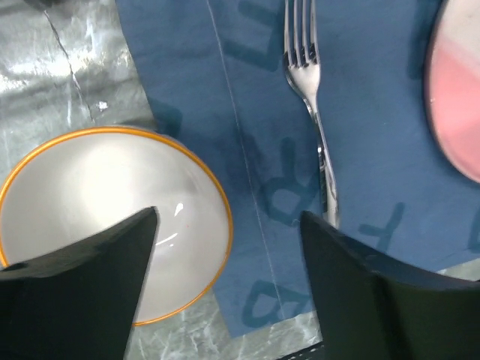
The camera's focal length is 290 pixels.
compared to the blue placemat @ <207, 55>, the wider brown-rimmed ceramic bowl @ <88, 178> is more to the left in this shot.
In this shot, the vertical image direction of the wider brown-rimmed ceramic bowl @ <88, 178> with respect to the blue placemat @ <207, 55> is down.
